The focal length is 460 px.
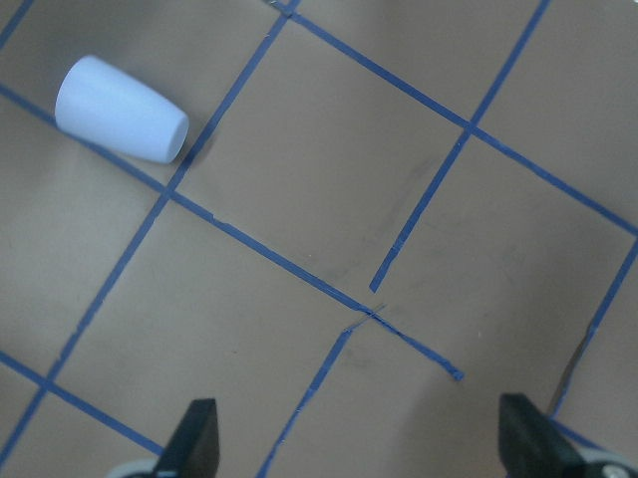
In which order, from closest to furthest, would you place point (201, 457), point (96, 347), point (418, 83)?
point (201, 457), point (96, 347), point (418, 83)

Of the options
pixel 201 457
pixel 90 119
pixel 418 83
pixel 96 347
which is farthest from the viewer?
pixel 418 83

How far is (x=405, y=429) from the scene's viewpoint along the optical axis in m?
0.504

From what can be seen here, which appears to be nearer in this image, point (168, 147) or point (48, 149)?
point (168, 147)

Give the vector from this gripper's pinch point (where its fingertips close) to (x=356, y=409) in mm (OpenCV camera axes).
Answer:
(27, 126, 341)

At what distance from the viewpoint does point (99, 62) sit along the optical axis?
0.445m

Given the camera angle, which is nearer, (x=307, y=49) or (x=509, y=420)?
(x=509, y=420)

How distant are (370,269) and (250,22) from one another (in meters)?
0.304

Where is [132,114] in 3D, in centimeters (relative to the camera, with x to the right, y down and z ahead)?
(-17.7, -12.0, 43.6)

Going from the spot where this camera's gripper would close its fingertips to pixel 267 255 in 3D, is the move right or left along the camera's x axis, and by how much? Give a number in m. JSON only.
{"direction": "left", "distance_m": 0.069}

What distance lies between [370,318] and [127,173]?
0.306 meters

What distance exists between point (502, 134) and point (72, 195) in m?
0.478

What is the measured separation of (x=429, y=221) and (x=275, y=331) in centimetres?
20.7

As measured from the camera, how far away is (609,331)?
52.2 cm

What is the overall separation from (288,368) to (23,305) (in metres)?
0.288

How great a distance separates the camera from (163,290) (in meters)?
0.495

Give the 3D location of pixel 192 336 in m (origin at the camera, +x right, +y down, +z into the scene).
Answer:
(-0.136, 0.102, 0.495)

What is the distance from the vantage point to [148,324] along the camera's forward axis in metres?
0.492

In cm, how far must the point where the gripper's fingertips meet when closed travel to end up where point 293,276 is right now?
34.6

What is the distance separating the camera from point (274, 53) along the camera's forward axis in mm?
512

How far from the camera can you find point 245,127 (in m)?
0.507

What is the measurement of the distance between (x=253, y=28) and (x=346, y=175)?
0.193 metres

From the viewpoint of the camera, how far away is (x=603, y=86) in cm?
53.2

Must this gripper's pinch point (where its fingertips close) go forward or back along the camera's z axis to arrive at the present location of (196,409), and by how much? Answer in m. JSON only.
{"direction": "back", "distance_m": 0.024}

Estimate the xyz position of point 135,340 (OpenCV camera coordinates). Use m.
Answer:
(-0.196, 0.105, 0.491)

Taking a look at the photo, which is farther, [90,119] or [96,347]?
[96,347]

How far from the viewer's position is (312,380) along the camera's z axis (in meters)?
0.500
